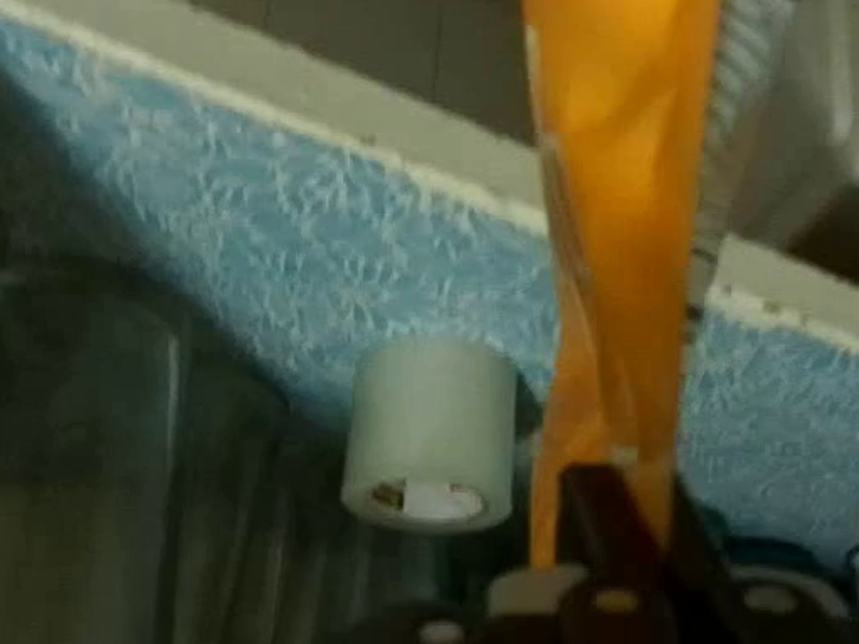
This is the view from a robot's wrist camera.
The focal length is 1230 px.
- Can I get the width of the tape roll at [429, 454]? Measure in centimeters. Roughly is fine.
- About 5 centimeters.
